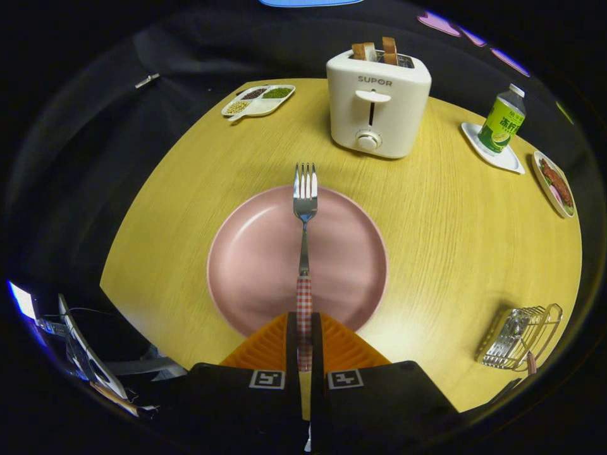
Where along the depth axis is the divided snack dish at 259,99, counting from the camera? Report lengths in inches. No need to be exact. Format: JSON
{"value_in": 16}
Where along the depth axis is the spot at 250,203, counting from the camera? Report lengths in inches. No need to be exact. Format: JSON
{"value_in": 10}
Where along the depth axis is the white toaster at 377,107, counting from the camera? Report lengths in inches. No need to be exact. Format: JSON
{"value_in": 8}
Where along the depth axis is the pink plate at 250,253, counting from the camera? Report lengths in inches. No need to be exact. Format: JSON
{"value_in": 10}
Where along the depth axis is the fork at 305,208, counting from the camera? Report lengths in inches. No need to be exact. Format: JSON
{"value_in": 7}
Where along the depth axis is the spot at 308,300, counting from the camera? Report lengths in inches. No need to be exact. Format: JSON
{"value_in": 6}
